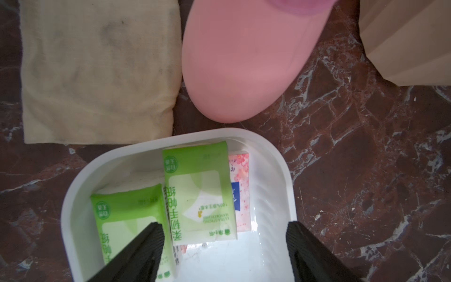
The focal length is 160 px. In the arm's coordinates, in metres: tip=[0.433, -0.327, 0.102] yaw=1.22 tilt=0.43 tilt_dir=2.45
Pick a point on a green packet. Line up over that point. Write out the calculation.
Green packet: at (198, 191)
Spot straight below the gripper: (219, 208)
Offset right in the image ≈ -0.016 m
Offset up in the image ≈ 0.012 m
Image right, in the arm's axes = (cos(yaw), sin(yaw)) = (cos(1.22), sin(1.22)) = (0.344, 0.939)
Image up, in the arm's axes = (-sin(yaw), cos(yaw)) = (-0.939, 0.344)
Move = offset right * image right + offset up * image up = -0.016 * (0.344, 0.939) + 0.012 * (-0.939, 0.344) = (-0.017, -0.011) m
Goal = tip + move = (0.433, -0.327) + (-0.017, -0.011) = (0.416, -0.338) m
Length of the move = sqrt((-0.017)^2 + (-0.011)^2) = 0.02025 m
Lined up before moving (within 0.02 m)? 0.02025 >= 0.02, so no
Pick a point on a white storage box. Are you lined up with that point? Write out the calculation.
White storage box: at (252, 257)
Spot straight below the gripper: (219, 208)
Offset right in the image ≈ 0.048 m
Offset up in the image ≈ -0.090 m
Image right, in the arm's axes = (cos(yaw), sin(yaw)) = (cos(1.22), sin(1.22)) = (0.344, 0.939)
Image up, in the arm's axes = (-sin(yaw), cos(yaw)) = (-0.939, 0.344)
Move = offset right * image right + offset up * image up = 0.048 * (0.344, 0.939) + (-0.090) * (-0.939, 0.344) = (0.101, 0.014) m
Goal = tip + move = (0.433, -0.327) + (0.101, 0.014) = (0.534, -0.313) m
Length of the move = sqrt(0.101^2 + 0.014^2) = 0.102 m
Lined up (within 0.02 m)? 0.102 >= 0.02, so no
